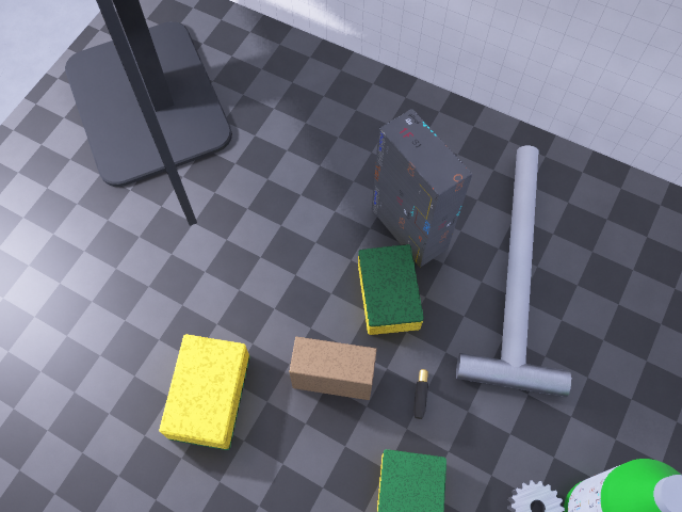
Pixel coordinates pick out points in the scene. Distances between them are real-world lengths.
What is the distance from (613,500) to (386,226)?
37.2 centimetres

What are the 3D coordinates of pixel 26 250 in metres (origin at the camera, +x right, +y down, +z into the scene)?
(-0.368, -0.007, 0.810)

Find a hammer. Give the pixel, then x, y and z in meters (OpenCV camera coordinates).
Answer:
(518,301), at (0.186, 0.048, 0.760)

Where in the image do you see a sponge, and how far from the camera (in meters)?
(206,392), 0.701 meters

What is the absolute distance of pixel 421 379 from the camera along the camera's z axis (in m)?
0.740

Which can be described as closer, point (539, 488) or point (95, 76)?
point (539, 488)

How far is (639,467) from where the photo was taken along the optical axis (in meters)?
0.585

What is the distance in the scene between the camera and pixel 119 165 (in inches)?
33.33

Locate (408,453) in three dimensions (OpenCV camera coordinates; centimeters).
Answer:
(6.5, 19.1, 69.1)

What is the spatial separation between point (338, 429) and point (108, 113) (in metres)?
0.485

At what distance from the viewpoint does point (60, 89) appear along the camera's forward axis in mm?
907

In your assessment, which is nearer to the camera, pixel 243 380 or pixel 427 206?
pixel 427 206

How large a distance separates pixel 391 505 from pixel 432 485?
43mm

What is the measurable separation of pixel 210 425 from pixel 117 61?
0.505 m

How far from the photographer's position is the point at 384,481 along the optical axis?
0.680 metres

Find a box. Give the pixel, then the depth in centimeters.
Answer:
(418, 186), 68.2 centimeters

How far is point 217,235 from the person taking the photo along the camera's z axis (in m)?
0.819

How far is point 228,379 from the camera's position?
70.7cm

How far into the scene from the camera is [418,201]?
702 millimetres
